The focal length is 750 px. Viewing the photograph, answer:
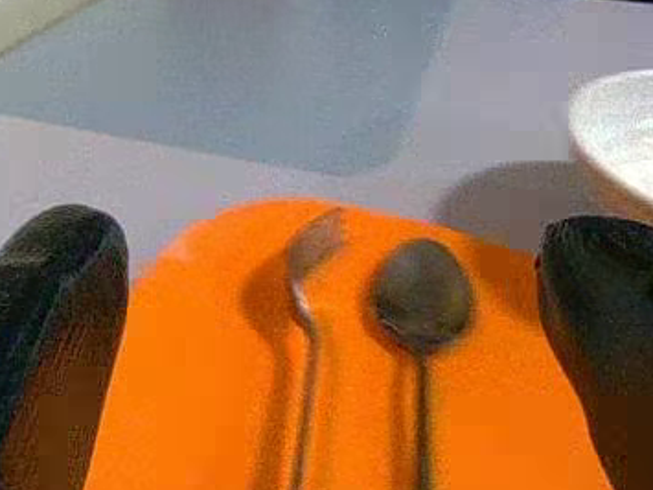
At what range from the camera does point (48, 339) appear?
69 millimetres

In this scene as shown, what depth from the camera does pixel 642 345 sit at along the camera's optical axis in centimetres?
8.0

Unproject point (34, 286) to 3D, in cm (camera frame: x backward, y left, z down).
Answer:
(-7.3, 2.9, 0.4)

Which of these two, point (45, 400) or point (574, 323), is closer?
point (45, 400)

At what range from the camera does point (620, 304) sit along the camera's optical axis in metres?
0.08

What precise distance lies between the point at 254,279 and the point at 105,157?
149 mm

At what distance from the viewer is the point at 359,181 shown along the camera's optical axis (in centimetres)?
39.7

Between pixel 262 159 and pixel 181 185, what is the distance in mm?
51

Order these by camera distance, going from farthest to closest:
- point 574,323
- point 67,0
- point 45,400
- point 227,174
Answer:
point 67,0 → point 227,174 → point 574,323 → point 45,400

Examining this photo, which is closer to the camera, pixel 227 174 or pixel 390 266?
pixel 390 266

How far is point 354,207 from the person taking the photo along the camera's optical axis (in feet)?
1.23

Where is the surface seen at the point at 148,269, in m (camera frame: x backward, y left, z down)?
(-0.325, 0.079, 0.011)

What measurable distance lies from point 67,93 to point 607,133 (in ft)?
1.07

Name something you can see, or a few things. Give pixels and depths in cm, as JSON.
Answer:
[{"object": "fork", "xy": [315, 231], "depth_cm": 31.9}, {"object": "spoon", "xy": [422, 299], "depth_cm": 30.1}]

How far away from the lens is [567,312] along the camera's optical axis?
98 mm

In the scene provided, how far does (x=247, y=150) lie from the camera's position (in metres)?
0.42

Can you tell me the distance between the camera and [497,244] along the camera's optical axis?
354 mm

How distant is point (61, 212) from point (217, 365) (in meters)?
0.19
